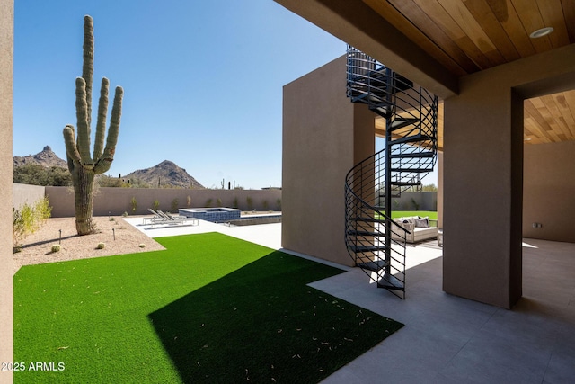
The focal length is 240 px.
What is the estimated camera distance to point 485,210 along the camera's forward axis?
125 inches

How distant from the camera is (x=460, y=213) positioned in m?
3.39

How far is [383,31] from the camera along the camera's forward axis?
2.11 meters

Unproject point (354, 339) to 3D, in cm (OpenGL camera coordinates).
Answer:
(66, -146, -234)

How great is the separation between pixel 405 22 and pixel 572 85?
2.58 metres

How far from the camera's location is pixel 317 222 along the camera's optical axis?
5.59 meters

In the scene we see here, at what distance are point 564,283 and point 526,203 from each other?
17.4 ft

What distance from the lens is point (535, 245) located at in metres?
6.78

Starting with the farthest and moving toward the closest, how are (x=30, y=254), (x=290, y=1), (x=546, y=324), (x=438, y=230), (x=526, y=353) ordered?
1. (x=438, y=230)
2. (x=30, y=254)
3. (x=546, y=324)
4. (x=526, y=353)
5. (x=290, y=1)

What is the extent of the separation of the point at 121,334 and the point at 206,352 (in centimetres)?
97

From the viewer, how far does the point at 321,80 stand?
5.53m

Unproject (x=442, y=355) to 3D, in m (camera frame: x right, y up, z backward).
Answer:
(1.39, -1.46, -2.12)

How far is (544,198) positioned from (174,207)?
17.2 meters

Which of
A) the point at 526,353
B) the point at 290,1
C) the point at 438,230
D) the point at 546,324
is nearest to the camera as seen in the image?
the point at 290,1

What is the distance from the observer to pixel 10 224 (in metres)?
1.00

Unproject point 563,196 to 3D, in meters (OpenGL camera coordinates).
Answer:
(8.32, -0.14, -7.12)

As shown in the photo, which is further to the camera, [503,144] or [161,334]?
[503,144]

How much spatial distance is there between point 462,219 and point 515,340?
4.91 feet

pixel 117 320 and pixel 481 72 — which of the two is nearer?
pixel 117 320

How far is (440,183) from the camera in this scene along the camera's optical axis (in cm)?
949

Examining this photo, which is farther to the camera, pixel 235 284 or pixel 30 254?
pixel 30 254

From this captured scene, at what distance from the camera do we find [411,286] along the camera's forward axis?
12.5 ft

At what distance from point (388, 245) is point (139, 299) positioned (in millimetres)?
3750
